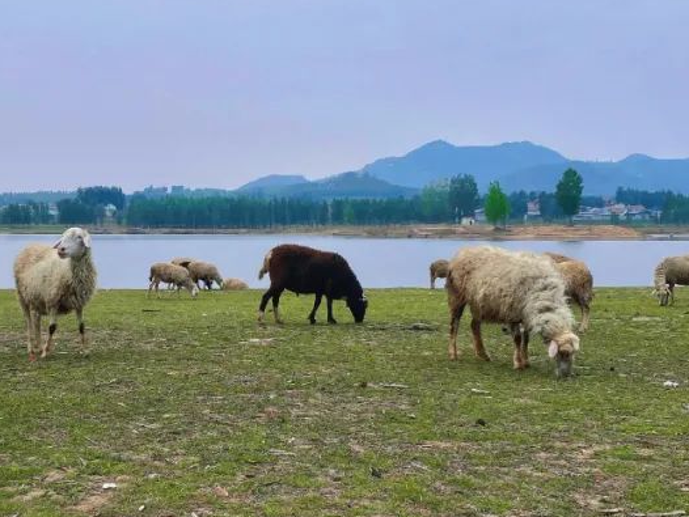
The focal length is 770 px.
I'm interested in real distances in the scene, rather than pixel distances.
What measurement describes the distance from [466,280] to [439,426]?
5.52 metres

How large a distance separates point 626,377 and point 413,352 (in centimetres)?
425

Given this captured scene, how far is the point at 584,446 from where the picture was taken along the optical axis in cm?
894

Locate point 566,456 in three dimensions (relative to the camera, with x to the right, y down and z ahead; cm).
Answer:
(235, 215, 854)

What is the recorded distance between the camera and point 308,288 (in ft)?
70.0

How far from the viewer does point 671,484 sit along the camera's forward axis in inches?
302

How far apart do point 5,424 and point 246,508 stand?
4341 millimetres

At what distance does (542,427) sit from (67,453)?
5.74 meters

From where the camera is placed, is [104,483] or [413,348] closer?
[104,483]

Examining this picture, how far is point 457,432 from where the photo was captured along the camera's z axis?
31.1 ft

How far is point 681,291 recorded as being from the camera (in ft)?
117

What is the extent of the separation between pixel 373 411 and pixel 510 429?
1866 mm

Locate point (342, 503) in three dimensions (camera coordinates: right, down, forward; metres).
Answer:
(-0.03, 2.18, 6.75)

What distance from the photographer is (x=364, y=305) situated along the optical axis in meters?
21.7

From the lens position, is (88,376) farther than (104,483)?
Yes

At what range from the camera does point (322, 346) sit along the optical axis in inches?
668

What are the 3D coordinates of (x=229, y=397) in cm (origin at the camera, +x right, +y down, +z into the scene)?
(-173, 209, 1126)

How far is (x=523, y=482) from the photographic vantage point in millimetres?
7562

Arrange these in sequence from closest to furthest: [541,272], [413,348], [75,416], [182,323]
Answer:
[75,416]
[541,272]
[413,348]
[182,323]

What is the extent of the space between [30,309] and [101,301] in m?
15.5

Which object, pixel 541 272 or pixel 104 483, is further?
pixel 541 272

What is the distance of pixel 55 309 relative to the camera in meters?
14.5

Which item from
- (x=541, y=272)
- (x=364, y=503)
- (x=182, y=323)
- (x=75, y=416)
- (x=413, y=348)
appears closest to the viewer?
(x=364, y=503)
